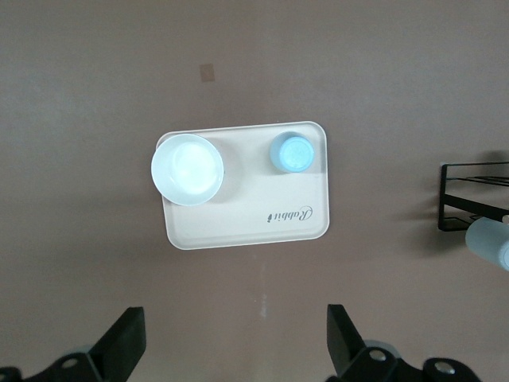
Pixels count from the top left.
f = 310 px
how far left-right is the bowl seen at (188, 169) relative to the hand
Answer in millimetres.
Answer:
left: 113 millimetres
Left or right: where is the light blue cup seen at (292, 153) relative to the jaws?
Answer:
right
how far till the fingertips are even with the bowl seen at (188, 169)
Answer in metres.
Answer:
about 0.391 metres
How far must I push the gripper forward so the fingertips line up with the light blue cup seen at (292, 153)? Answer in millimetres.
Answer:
about 324 millimetres
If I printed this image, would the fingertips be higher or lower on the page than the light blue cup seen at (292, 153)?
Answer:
lower
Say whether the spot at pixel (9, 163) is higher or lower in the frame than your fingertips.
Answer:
higher
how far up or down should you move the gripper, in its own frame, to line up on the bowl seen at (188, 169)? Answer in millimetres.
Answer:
up: 73 millimetres
